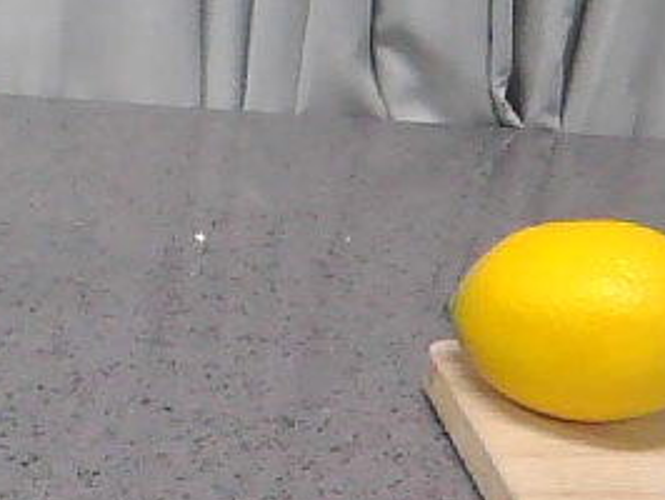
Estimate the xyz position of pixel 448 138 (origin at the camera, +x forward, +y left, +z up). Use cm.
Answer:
(76.3, -7.1, 6.8)

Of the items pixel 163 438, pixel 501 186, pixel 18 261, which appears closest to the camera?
pixel 163 438

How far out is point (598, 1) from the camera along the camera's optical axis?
2.558 feet

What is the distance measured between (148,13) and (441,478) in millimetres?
414

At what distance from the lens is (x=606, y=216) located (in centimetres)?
67.3

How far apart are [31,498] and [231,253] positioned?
0.210m

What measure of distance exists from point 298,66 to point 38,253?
27.6 cm

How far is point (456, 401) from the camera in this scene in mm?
422

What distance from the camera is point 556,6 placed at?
764 millimetres

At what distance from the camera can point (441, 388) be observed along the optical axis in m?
0.438

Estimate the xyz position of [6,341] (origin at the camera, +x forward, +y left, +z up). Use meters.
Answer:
(0.456, 0.122, -0.034)

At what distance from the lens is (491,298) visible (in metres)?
0.404

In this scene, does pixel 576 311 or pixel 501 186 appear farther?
pixel 501 186

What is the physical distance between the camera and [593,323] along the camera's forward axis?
38.4 cm

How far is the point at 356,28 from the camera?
75.6cm

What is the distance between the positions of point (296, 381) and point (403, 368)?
4.7cm

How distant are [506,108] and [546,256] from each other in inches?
16.00

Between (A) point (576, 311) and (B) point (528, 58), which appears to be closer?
(A) point (576, 311)

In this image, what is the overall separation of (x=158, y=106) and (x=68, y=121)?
0.069 meters

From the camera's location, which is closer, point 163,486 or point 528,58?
point 163,486

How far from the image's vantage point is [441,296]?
546mm

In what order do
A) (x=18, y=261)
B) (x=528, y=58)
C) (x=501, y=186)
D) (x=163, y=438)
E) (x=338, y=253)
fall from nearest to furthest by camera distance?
1. (x=163, y=438)
2. (x=18, y=261)
3. (x=338, y=253)
4. (x=501, y=186)
5. (x=528, y=58)

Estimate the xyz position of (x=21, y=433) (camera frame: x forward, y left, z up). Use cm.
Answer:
(40.1, 10.3, -6.0)
